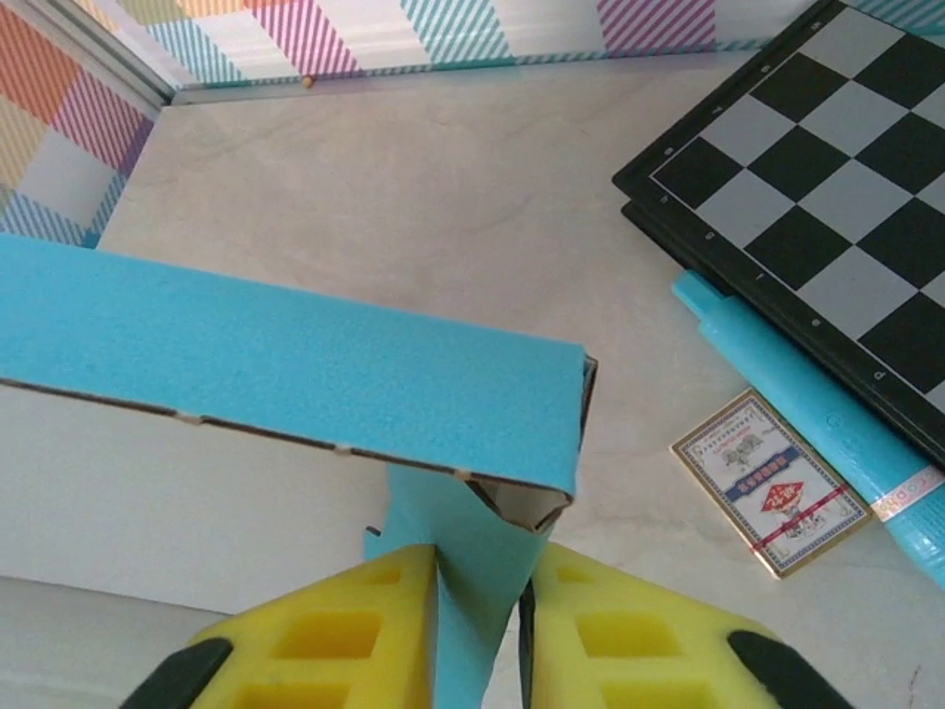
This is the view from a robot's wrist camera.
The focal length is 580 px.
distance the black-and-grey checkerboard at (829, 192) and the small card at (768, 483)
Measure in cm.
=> About 17.1cm.
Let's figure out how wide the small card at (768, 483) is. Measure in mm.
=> Close to 57mm.
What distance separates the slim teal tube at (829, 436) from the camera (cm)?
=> That's 30.2cm.
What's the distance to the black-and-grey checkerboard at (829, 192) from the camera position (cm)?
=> Its depth is about 33.2cm.
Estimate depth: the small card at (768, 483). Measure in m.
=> The camera is 0.317m from the small card at (768, 483).
